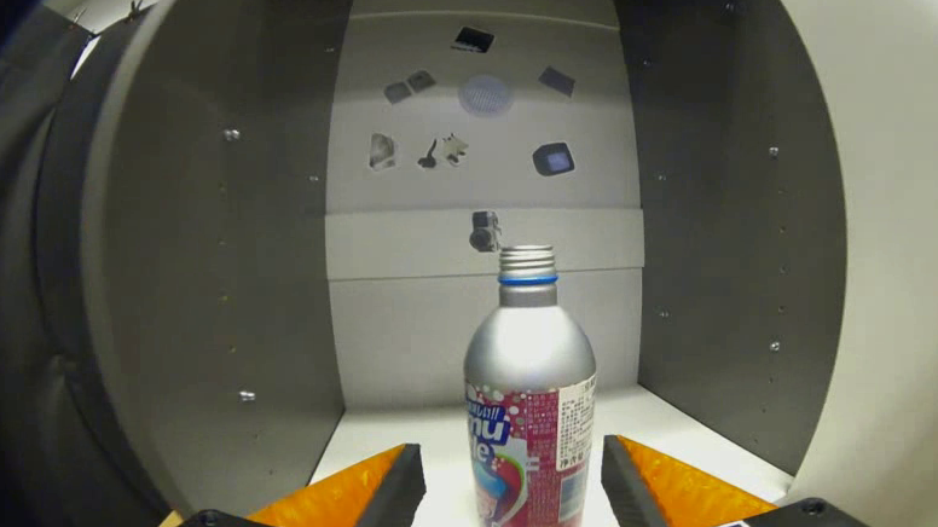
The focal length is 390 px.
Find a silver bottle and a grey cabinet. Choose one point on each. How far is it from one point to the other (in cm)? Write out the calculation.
Silver bottle: at (530, 412), depth ≈ 15.2 cm
Grey cabinet: at (218, 255), depth ≈ 16.8 cm
Gap in the image plane ≈ 18.3 cm
Depth gap = 16.8 - 15.2 = 1.6 cm
Straight-line distance = √(gap in the image plane² + depth gap²) = √(18.3² + 1.6²) = 18.4 cm
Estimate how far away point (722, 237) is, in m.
0.301
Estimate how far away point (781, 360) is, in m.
0.227
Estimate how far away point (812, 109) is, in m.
0.173
